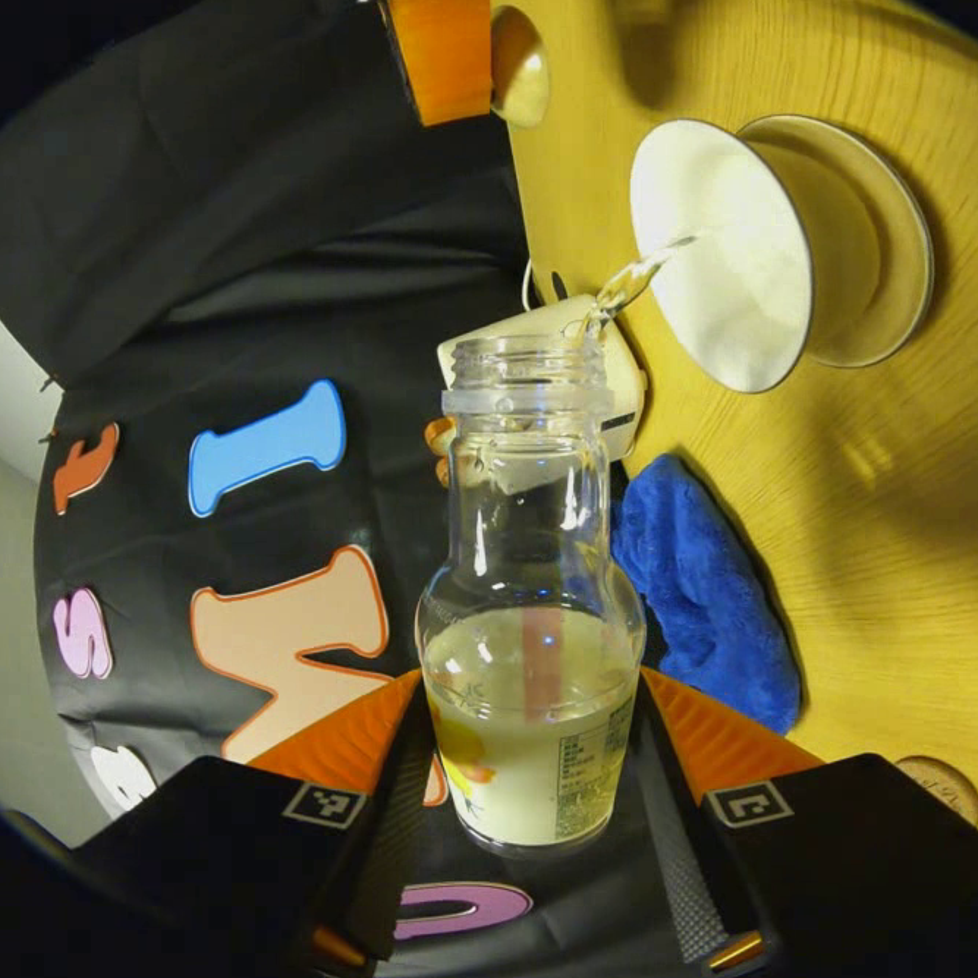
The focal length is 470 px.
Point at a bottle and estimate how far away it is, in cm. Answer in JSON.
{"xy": [527, 623], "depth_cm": 9.9}
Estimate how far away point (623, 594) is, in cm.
10.9
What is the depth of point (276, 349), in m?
0.63
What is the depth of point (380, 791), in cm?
7.2
